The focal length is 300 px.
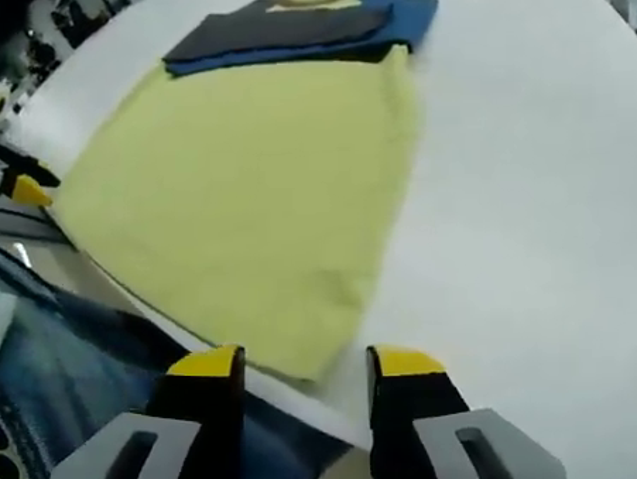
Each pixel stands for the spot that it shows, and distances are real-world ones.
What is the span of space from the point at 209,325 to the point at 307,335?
0.174 feet

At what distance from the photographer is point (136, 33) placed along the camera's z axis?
0.557 meters

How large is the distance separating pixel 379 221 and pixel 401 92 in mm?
100

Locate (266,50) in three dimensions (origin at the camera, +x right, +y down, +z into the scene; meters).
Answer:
(-0.053, -0.197, 0.264)

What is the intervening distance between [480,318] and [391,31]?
251 mm

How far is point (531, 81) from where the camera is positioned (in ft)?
0.552

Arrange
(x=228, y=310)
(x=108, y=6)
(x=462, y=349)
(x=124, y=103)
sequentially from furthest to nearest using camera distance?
(x=108, y=6) → (x=124, y=103) → (x=228, y=310) → (x=462, y=349)

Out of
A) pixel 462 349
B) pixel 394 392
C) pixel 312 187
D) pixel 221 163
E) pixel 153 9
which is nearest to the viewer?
pixel 394 392

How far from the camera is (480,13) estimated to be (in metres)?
0.228

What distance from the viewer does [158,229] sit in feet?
0.609

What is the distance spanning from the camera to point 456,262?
13.1 cm

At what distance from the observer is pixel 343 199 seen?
0.160 m

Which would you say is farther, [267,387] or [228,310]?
[228,310]

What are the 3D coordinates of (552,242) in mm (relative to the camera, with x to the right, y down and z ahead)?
(121, 4, 119)

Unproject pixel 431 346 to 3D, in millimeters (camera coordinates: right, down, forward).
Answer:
(49, 47, 117)

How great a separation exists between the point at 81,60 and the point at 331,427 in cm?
138.2

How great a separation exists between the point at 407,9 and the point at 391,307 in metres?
0.309

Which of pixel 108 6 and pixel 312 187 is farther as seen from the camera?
pixel 108 6

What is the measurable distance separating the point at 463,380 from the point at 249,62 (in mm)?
316

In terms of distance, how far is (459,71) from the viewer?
0.618ft

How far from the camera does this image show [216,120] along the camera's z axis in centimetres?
22.6

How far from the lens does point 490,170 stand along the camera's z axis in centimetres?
14.6
